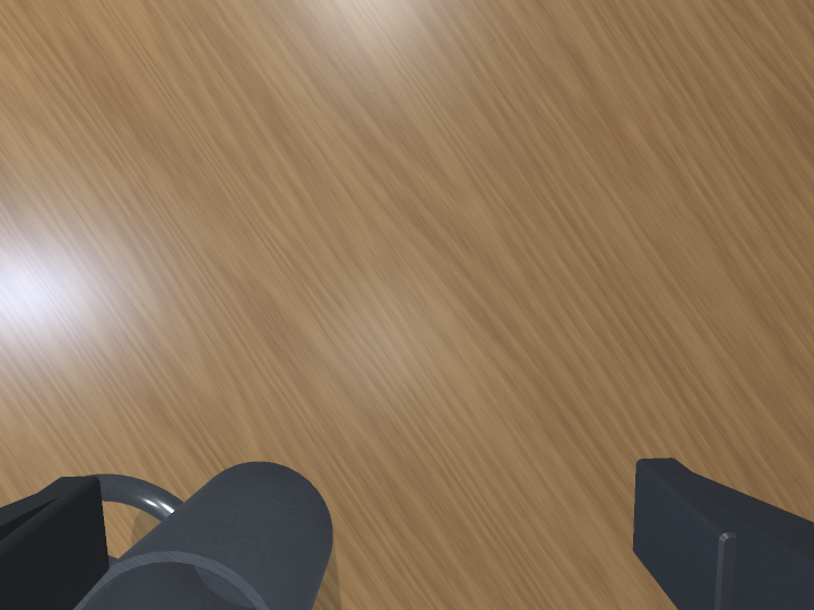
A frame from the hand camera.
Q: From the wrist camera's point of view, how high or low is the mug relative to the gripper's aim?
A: That's 3.5 centimetres down, gripper frame.
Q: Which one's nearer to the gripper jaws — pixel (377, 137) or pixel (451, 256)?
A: Pixel (451, 256) is the nearer one.
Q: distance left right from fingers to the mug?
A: Should be 4.8 centimetres to the left.
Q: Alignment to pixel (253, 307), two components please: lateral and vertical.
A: Move 5.9 centimetres to the left and 2.7 centimetres up.
